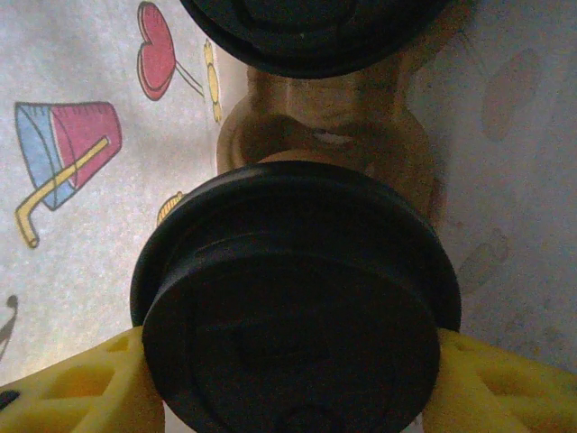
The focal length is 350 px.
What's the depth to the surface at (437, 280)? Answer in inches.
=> 3.4in.
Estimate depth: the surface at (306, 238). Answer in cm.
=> 7.1cm.
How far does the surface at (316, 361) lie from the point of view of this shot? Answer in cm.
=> 7.8cm.
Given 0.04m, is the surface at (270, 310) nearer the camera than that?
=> No.
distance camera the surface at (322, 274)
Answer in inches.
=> 2.7in.
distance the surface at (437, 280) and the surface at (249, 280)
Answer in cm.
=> 4.7cm.
